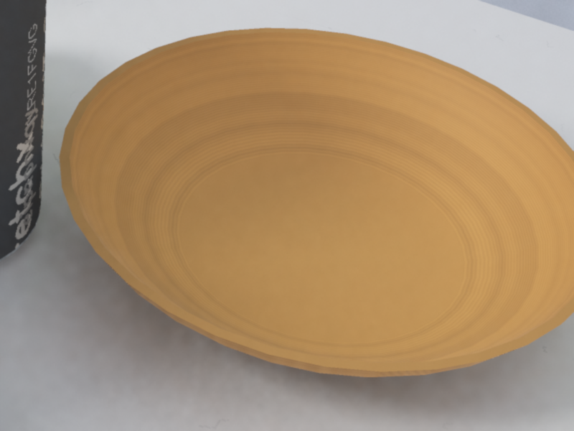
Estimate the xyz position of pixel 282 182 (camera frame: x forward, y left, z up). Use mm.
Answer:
(417, 2, 11)

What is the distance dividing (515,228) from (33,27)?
16.7cm

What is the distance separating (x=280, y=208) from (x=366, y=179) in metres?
0.036

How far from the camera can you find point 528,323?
0.352 m

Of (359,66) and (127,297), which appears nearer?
(127,297)

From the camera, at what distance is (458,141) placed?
430 mm

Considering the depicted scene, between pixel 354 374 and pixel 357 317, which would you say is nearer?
pixel 354 374

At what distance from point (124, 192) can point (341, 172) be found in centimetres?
8.0

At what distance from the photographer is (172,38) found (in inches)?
19.13

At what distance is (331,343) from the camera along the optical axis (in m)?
0.359

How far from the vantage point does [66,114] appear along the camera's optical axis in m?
0.436

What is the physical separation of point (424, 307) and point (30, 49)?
0.457ft

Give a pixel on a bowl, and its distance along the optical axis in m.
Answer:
(326, 200), 0.413 m

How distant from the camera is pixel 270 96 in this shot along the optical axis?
437mm

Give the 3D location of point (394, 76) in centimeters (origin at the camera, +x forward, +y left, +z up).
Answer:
(44.2, -3.8, 4.9)

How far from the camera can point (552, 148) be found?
0.410 m

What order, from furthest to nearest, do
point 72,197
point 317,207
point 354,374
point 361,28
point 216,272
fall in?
point 361,28 > point 317,207 > point 216,272 > point 72,197 > point 354,374

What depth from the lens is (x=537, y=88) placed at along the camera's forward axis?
496mm
